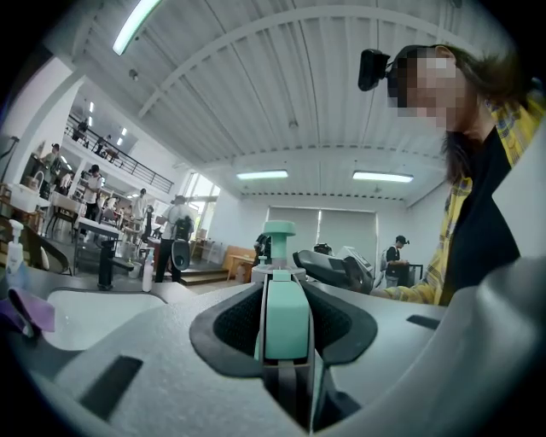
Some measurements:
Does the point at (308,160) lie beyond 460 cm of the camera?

No.

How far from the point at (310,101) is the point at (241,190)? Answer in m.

3.864 m.

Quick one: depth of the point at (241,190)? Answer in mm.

4737 mm.

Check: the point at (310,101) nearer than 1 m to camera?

No.

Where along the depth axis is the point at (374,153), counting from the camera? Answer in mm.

1840 mm.

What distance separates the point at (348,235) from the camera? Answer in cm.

370.6 cm.

